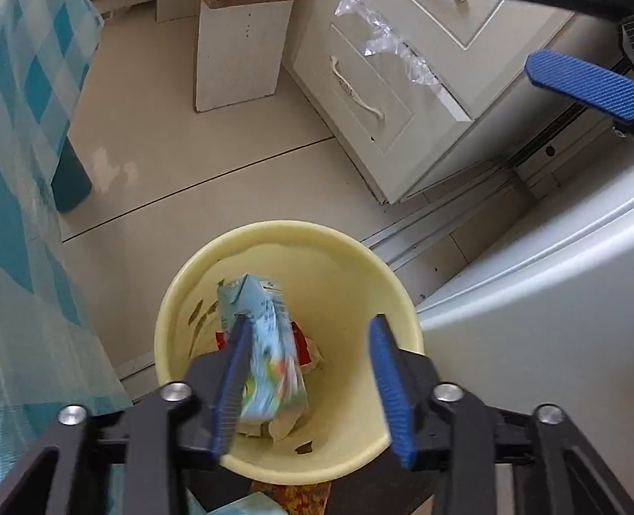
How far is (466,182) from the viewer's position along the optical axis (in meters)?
0.774

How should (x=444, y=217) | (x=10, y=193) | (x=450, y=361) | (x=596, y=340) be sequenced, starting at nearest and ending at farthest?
(x=10, y=193), (x=596, y=340), (x=450, y=361), (x=444, y=217)

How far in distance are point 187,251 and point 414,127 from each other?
381 millimetres

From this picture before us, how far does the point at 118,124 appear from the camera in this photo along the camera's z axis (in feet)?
1.822

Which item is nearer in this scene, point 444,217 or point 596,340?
point 596,340

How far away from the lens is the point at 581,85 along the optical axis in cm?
9.7

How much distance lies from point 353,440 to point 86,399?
0.219 m

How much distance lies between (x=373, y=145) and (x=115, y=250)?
1.431ft

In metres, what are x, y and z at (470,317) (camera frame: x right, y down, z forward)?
(0.149, 0.060, 0.320)

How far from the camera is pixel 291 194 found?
617mm

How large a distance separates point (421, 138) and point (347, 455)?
0.389m

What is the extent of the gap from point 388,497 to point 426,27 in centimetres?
68.1

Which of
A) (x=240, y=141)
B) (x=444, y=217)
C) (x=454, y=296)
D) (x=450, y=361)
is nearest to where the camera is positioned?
(x=450, y=361)

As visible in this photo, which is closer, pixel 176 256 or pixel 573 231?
pixel 573 231

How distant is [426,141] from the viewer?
442mm

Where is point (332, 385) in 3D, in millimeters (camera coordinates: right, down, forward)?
(20, 163, 432)

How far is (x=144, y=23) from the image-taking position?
0.655m

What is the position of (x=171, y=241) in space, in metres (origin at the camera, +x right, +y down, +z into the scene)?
(-0.226, -0.024, 0.523)

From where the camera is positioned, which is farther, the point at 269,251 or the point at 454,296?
the point at 454,296

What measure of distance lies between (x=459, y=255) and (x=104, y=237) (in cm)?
65.9

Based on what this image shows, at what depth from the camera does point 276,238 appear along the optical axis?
12.41 inches

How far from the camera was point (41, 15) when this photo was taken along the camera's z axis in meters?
0.220

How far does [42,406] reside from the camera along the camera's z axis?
10.1 centimetres
